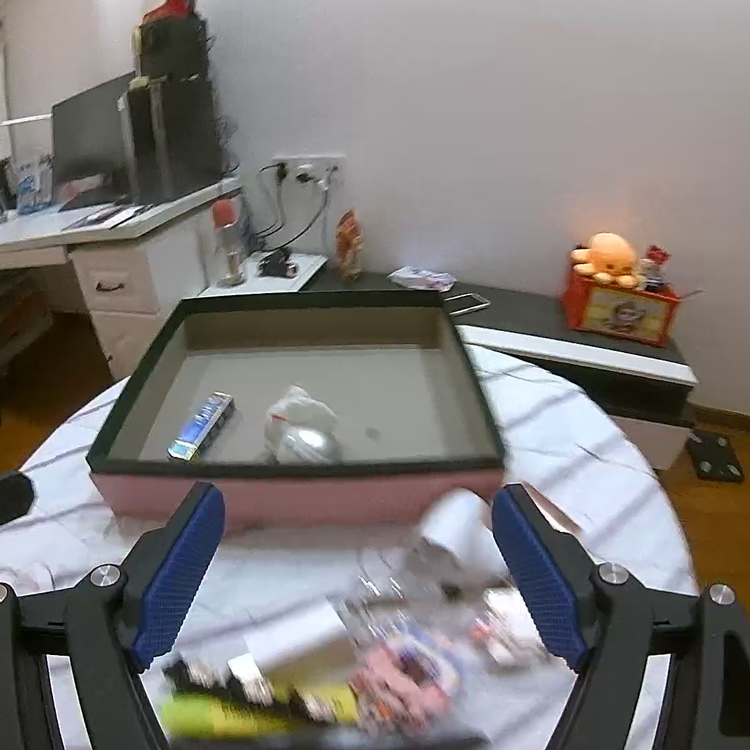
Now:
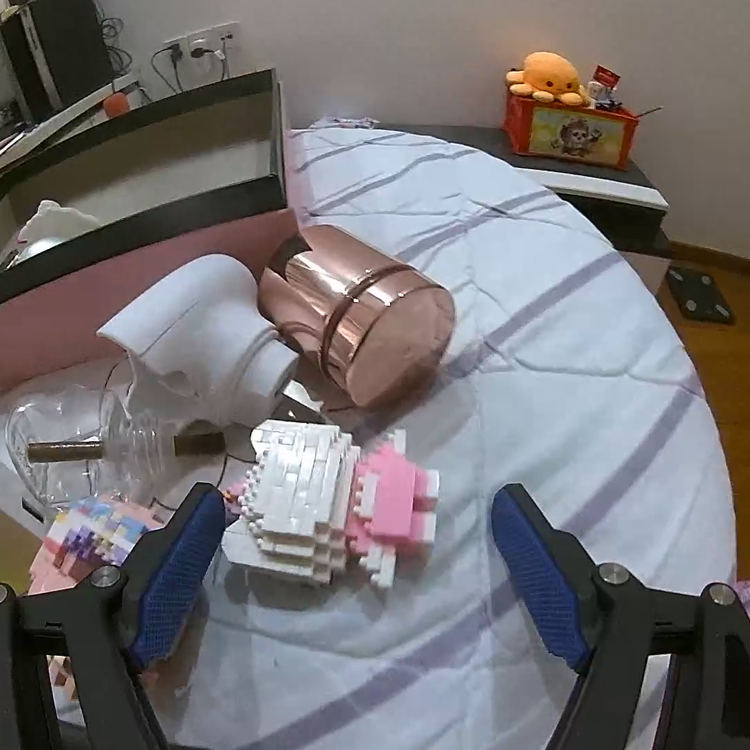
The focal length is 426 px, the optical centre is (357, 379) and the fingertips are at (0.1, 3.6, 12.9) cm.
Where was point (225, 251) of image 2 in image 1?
[468, 488]
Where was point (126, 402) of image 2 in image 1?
[399, 567]
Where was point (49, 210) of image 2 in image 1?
[306, 400]
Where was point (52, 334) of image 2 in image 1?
[311, 507]
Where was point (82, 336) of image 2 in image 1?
[340, 514]
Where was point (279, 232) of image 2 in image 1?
[497, 482]
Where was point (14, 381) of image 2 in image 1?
[254, 524]
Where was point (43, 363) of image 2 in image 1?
[290, 520]
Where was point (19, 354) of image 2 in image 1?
[273, 511]
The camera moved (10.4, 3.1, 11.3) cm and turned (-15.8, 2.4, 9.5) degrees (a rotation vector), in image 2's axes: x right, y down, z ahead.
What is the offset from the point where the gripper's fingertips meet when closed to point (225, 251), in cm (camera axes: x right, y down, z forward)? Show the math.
Same point in image 1: (468, 488)
Lens distortion: too large to triangulate
Estimated depth ≈ 13.8 cm
Right of the camera ≈ -4.6 cm
Down from the camera ≈ -4.4 cm
From the fingertips = (right, down, depth) - fingertips = (-4.6, -4.4, 13.8) - (0.1, 3.6, 12.9) = (-4.7, -8.0, 0.9) cm
Would the fingertips close on that exact spot? no
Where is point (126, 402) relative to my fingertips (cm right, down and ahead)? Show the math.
Same point in image 1: (399, 567)
Lens distortion: too large to triangulate
Estimated depth ≈ 13.4 cm
Right of the camera ≈ -8.1 cm
Down from the camera ≈ 0.8 cm
From the fingertips = (right, down, depth) - fingertips = (-8.1, 0.8, 13.4) - (0.1, 3.6, 12.9) = (-8.2, -2.8, 0.5) cm
Would the fingertips close on that exact spot? no
